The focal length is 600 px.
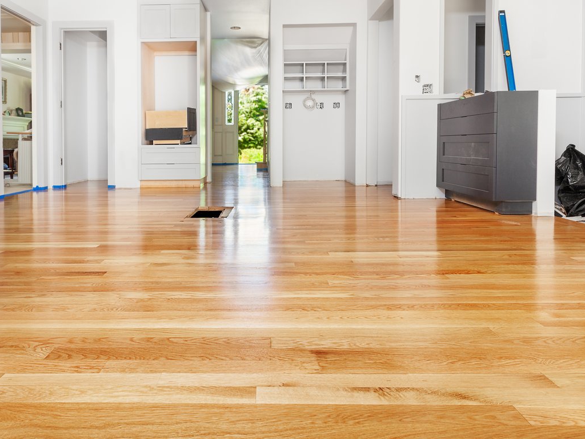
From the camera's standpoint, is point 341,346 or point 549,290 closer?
point 341,346

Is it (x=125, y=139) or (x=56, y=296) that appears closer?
(x=56, y=296)

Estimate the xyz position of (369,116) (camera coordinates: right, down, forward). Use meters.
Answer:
(1.04, -1.39, 8.09)

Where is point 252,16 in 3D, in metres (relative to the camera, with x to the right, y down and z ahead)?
(-0.61, -3.09, 9.04)

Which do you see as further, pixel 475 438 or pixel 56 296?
pixel 56 296

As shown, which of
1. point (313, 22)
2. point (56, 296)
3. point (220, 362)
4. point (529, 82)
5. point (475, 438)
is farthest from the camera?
point (313, 22)

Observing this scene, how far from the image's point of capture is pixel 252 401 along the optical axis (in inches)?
46.9

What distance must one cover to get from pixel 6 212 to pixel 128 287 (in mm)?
3081

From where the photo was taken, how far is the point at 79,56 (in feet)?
28.4

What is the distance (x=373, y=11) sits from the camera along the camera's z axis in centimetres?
753

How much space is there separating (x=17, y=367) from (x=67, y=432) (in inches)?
15.8

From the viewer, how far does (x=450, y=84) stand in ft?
25.5

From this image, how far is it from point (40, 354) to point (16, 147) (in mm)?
9867

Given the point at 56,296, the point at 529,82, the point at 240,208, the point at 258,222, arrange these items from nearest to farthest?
the point at 56,296 → the point at 258,222 → the point at 240,208 → the point at 529,82

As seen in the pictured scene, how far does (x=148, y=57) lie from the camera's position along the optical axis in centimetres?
818

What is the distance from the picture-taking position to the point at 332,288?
7.21 ft

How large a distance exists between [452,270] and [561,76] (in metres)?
4.56

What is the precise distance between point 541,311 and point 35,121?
22.1 feet

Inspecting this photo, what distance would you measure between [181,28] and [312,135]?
245 centimetres

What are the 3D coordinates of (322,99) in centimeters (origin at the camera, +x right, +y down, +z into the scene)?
(44, -178, 886)

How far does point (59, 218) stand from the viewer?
4.35m

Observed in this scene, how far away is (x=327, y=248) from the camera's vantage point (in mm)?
3088

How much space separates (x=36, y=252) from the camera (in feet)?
9.59
